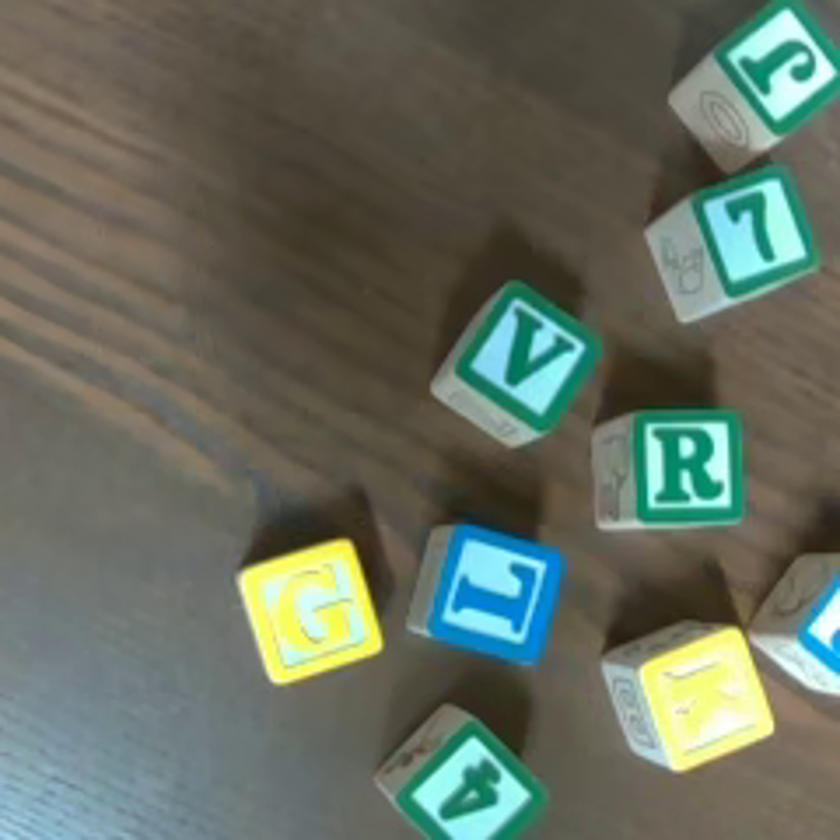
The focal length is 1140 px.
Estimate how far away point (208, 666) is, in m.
0.31
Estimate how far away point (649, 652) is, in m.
0.30
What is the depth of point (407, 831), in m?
0.32
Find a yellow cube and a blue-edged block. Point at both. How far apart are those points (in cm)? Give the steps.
Yellow cube: at (313, 614), depth: about 28.5 cm
Blue-edged block: at (491, 575), depth: about 28.9 cm
Difference in the image plane: about 4.6 cm
Depth difference = 28.9 - 28.5 = 0.4 cm
Straight-line distance = sqrt(difference in the image plane^2 + depth difference^2) = sqrt(4.6^2 + 0.4^2) = 4.6 cm
